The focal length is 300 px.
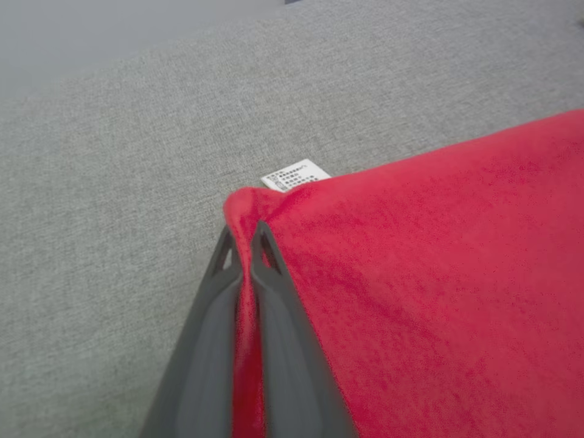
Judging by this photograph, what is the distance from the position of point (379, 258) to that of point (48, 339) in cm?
13.9

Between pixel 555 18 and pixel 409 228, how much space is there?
0.188 metres

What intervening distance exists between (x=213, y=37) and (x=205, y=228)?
5.59 inches

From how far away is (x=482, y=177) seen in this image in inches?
5.61

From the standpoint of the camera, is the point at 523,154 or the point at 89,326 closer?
the point at 89,326

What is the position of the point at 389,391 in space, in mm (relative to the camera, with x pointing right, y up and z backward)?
(33, -58, -105)

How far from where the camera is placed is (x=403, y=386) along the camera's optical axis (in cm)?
10.6

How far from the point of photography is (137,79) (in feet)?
0.570

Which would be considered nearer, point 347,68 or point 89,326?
point 89,326

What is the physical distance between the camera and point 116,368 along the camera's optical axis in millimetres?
107

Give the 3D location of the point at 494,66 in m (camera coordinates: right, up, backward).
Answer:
(0.112, 0.085, -0.173)

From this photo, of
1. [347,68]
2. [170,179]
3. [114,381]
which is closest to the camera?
[114,381]

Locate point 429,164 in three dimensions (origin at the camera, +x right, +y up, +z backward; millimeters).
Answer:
(63, 25, -144)

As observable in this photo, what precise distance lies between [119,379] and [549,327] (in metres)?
0.161

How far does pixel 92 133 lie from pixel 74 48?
33.3 cm

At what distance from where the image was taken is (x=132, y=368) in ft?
0.352

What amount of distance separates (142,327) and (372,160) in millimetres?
125

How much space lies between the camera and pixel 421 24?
0.189m

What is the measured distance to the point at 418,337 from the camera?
113 millimetres

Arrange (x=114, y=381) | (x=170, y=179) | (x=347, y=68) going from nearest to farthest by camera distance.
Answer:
1. (x=114, y=381)
2. (x=170, y=179)
3. (x=347, y=68)

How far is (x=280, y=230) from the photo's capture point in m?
0.125

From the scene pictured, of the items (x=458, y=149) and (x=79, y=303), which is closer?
(x=79, y=303)

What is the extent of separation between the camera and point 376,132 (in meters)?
0.152
